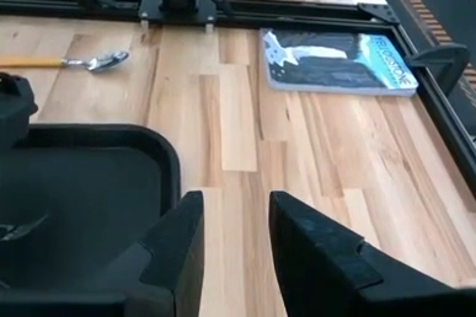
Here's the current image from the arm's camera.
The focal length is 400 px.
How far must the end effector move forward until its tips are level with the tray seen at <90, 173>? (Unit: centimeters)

approx. 30.3 cm

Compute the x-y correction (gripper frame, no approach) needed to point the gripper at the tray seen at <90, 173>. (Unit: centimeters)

13.7 cm to the left, 13.7 cm down

